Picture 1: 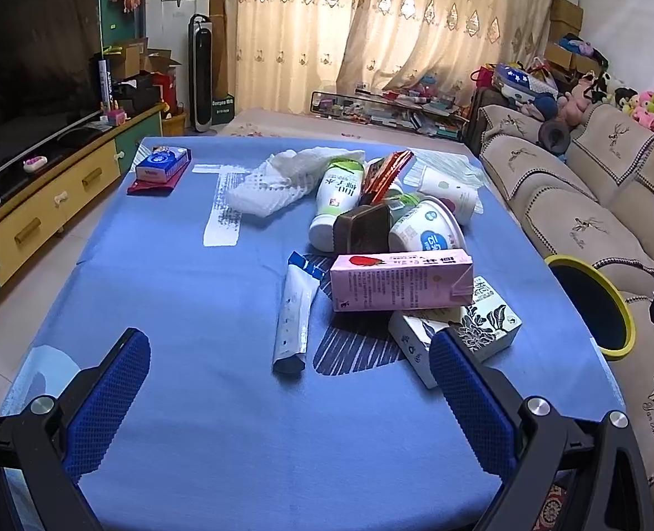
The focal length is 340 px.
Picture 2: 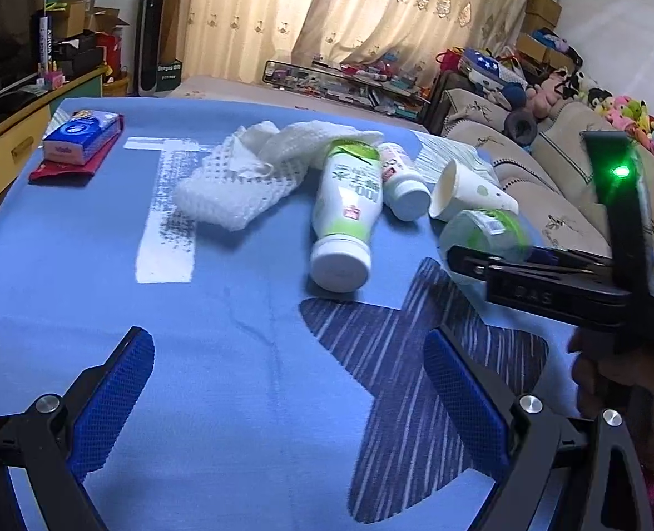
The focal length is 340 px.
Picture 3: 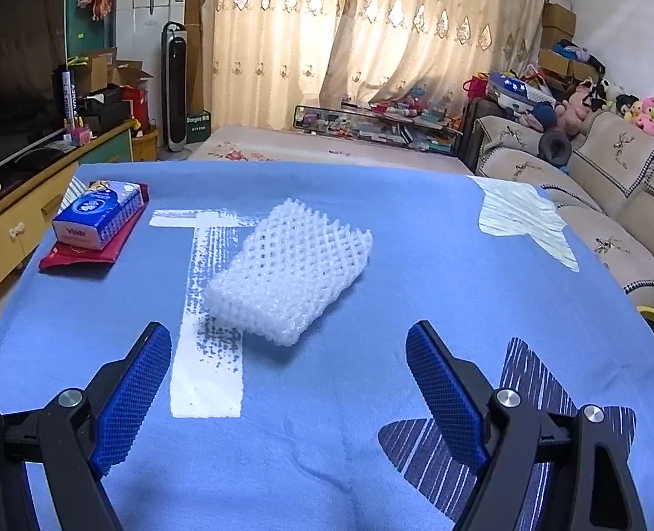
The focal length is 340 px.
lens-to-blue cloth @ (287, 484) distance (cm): 14
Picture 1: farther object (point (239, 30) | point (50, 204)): point (239, 30)
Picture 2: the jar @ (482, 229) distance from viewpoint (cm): 23
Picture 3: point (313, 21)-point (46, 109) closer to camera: point (46, 109)
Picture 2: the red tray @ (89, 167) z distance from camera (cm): 26
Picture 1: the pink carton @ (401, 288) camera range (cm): 28
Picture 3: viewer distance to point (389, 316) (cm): 24
